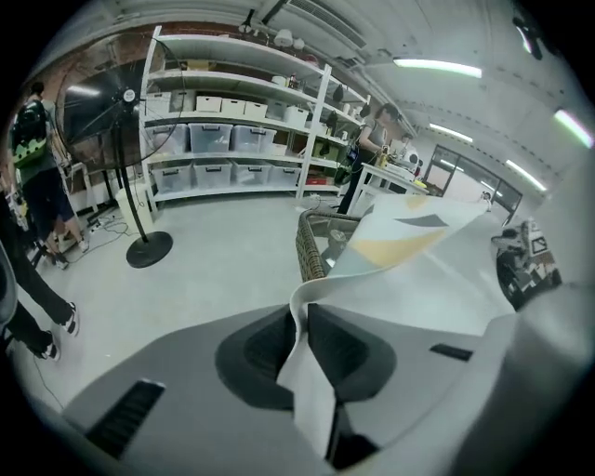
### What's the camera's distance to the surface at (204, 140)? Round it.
1.04 m

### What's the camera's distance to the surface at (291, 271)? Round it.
1.01 m

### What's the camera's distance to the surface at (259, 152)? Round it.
1.50 m

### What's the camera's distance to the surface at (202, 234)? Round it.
1.08 m

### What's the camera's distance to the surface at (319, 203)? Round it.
2.18 m

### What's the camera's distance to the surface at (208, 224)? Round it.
1.20 m

